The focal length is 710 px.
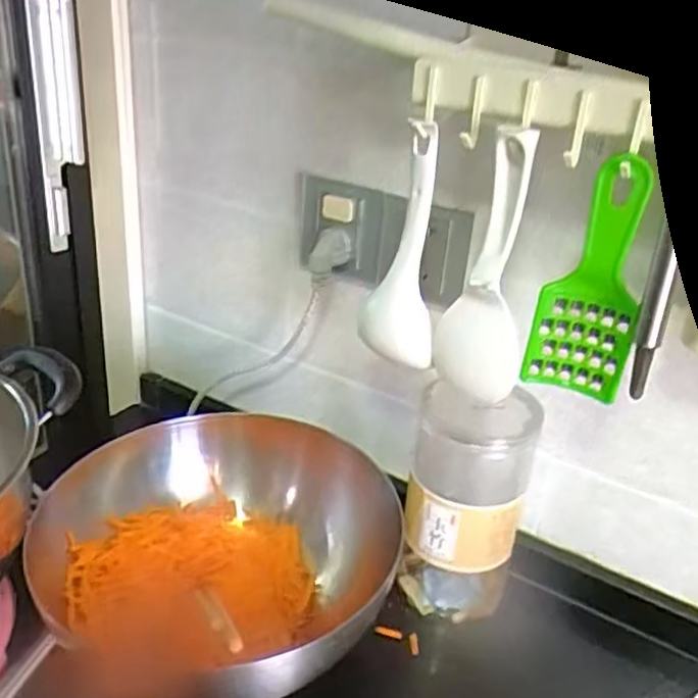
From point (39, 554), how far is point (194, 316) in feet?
1.07

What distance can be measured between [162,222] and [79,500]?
1.231 feet

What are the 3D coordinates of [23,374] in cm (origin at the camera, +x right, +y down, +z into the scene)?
(-27.0, 2.1, 58.7)

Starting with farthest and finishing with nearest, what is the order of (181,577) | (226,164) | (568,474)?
1. (226,164)
2. (568,474)
3. (181,577)

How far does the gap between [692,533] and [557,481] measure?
0.373 ft

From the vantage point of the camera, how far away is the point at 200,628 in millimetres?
540

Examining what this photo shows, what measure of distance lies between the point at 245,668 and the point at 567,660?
399 millimetres

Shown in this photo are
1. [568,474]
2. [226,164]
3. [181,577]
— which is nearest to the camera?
[181,577]

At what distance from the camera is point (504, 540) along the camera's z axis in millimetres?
576

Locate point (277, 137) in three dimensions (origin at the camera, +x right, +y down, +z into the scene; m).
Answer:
(-0.064, -0.188, 0.629)

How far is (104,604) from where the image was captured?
539 mm

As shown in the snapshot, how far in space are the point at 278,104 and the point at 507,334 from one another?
0.990 feet

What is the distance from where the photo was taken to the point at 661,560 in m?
0.61

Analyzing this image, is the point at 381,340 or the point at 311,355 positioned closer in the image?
the point at 381,340

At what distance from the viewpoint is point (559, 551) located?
0.65m

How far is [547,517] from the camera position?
651mm

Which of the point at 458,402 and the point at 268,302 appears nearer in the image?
the point at 458,402

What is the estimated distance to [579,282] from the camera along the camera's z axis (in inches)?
18.43

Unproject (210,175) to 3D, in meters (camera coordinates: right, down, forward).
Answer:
(-0.144, -0.182, 0.739)

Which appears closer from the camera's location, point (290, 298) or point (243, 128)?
point (243, 128)

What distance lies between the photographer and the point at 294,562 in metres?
0.63

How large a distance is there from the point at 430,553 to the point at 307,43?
0.44 m

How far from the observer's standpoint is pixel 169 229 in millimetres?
819
